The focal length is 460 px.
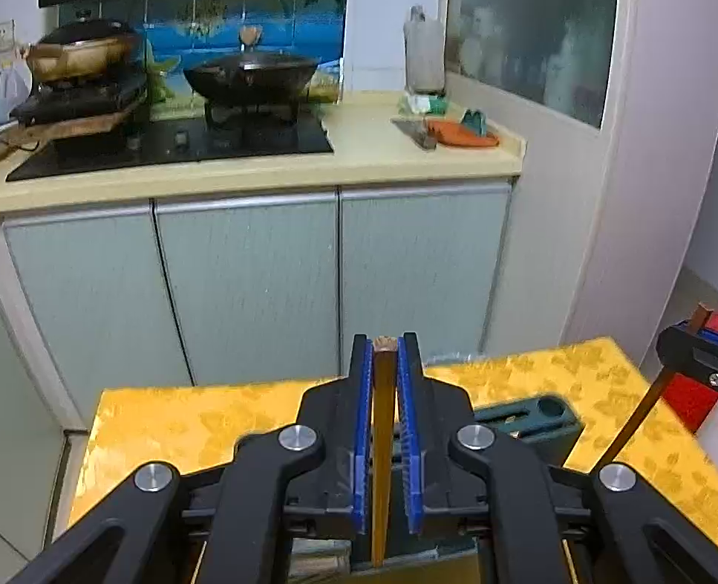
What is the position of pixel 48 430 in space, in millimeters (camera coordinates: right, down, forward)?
(-839, 401, 997)

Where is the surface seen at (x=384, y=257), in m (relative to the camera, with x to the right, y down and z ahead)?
(0.055, -0.073, 0.965)

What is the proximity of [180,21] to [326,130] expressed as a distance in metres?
0.572

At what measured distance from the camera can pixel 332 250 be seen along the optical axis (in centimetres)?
92.9

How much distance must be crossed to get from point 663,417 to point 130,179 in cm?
92.1

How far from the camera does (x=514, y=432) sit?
0.842 ft

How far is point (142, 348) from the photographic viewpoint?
3.175 feet

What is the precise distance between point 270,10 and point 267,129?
0.423 metres

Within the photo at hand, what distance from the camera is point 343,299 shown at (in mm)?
1005

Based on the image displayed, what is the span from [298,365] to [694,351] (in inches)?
38.82

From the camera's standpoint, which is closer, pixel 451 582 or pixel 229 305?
pixel 451 582

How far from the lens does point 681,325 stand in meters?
0.162

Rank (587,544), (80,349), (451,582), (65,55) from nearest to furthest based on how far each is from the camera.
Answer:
(587,544) → (451,582) → (65,55) → (80,349)

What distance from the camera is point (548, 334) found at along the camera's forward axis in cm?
88.2

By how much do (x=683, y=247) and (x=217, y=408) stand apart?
0.923 m

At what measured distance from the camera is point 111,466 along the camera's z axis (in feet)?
1.278

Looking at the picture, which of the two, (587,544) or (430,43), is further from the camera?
(430,43)

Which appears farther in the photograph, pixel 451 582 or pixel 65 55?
pixel 65 55

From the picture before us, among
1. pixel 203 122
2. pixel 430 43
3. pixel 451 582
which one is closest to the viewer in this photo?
pixel 451 582

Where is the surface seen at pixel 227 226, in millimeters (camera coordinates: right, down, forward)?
(-253, -122, 849)

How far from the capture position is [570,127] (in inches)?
28.35

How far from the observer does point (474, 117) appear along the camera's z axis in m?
0.958

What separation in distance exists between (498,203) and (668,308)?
1261mm
